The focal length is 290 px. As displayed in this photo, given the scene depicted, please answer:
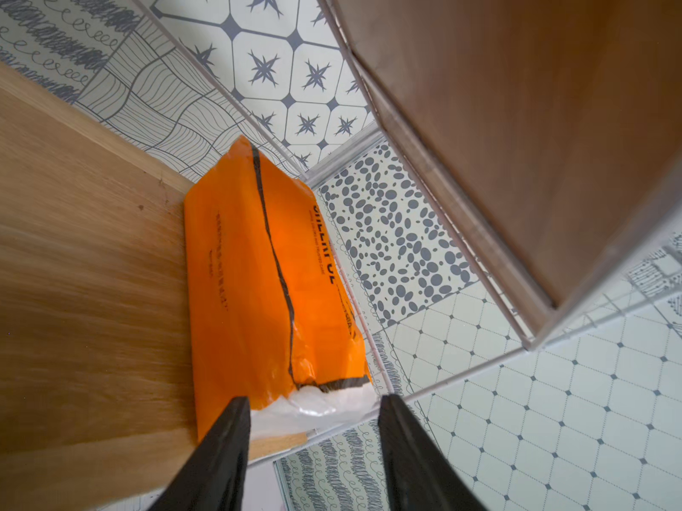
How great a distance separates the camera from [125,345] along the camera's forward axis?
0.392ft

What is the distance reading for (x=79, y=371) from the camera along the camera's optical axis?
3.94 inches

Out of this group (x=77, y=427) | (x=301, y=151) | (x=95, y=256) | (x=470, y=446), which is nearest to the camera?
(x=77, y=427)

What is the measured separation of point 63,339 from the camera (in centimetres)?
10.0

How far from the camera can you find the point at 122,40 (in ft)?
0.96

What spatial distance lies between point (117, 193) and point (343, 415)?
167mm

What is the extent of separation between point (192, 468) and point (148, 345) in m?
0.09

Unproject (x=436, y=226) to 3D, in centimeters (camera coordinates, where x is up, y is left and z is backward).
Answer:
(5.1, -17.1, -54.2)

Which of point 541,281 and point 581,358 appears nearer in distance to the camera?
point 541,281

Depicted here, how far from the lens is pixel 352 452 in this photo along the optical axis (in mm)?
528

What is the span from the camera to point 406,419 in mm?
83

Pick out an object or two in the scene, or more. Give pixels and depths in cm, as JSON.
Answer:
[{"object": "bright orange pack", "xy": [264, 275], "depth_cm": 13.6}]

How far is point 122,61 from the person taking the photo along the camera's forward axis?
0.31m

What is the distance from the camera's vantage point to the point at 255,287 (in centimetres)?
13.3

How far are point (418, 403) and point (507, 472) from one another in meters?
0.14

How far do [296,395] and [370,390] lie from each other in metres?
0.05

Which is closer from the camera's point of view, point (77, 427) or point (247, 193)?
point (77, 427)

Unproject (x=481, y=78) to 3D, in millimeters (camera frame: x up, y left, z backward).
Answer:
(36, -30, -65)
